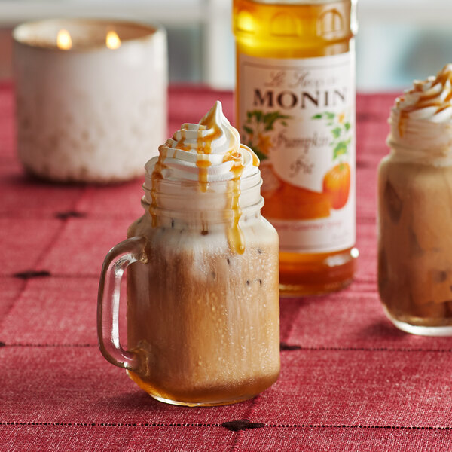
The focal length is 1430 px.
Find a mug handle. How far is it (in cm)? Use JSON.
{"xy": [112, 301], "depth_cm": 76.5}
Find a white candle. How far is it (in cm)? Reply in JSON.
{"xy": [90, 98], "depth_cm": 111.3}
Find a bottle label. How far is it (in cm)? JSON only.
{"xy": [303, 145], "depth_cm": 90.9}
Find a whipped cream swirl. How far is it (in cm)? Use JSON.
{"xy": [203, 154], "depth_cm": 73.8}
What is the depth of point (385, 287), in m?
0.859
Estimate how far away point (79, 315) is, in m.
0.893
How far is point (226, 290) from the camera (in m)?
0.741
